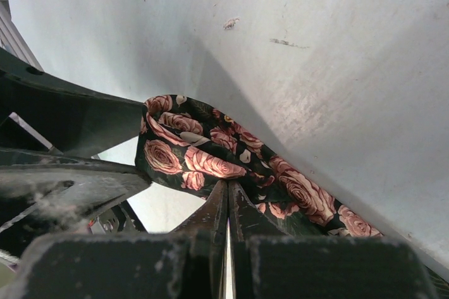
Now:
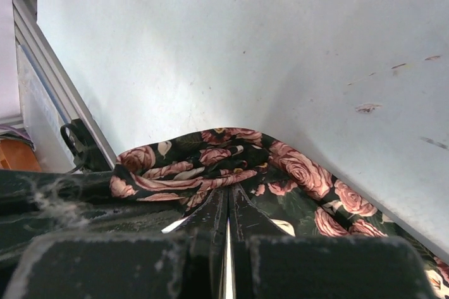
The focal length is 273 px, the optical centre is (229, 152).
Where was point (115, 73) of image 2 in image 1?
[69, 51]
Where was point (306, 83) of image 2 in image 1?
[188, 15]
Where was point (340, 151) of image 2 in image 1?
[222, 73]
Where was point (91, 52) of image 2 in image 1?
[51, 36]
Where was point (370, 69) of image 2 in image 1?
out of view
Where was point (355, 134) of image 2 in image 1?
[228, 52]
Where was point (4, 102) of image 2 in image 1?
hidden
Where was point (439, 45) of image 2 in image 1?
out of view
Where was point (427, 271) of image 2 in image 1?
on the gripper
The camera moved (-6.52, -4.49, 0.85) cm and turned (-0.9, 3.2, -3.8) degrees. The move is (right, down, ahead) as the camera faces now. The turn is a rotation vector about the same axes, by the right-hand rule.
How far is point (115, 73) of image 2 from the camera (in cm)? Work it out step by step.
In image 1: (69, 51)
Lens distortion: small
With the camera's turn undone = (69, 51) rotated by (0.9, -3.2, 3.8) degrees = (54, 31)
Parallax in x = 54 - 115 = -61 px
Pixels from centre = 54 - 229 = -175 px
Depth = (focal length · move right - pixels from centre · move ahead) / parallax = (273 · (-6.52) - (-175) · 0.85) / (-61) = (-1779.96 - (-148.75)) / (-61) = -1631.21 / (-61) = 26.7 cm
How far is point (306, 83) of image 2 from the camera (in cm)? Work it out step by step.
In image 1: (188, 15)
Lens distortion: small
With the camera's turn undone = (188, 15) rotated by (0.9, -3.2, 3.8) degrees = (181, 5)
Parallax in x = 181 - 306 = -125 px
Pixels from centre = 181 - 229 = -48 px
Depth = (focal length · move right - pixels from centre · move ahead) / parallax = (273 · (-6.52) - (-48) · 0.85) / (-125) = (-1779.96 - (-40.8)) / (-125) = -1739.16 / (-125) = 13.9 cm
